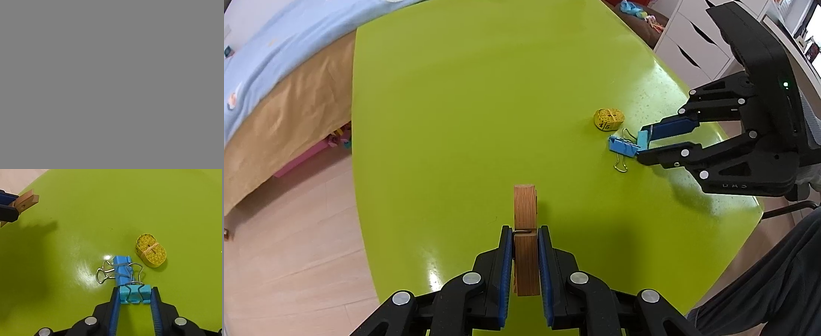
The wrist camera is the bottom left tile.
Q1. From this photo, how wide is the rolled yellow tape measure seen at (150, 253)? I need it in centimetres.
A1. Measured across, the rolled yellow tape measure seen at (150, 253) comes to 2.1 centimetres.

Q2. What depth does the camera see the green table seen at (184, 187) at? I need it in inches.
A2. The range from the camera to the green table seen at (184, 187) is 6.9 inches.

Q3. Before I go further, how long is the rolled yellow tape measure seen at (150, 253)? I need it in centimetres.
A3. In real life, the rolled yellow tape measure seen at (150, 253) is about 3.1 centimetres long.

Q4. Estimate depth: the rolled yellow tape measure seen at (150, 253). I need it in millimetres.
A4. Relative to the camera, the rolled yellow tape measure seen at (150, 253) sits at a depth of 130 millimetres.

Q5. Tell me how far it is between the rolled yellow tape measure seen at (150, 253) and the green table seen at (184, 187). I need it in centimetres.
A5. Between the rolled yellow tape measure seen at (150, 253) and the green table seen at (184, 187), the distance is 10.8 centimetres.

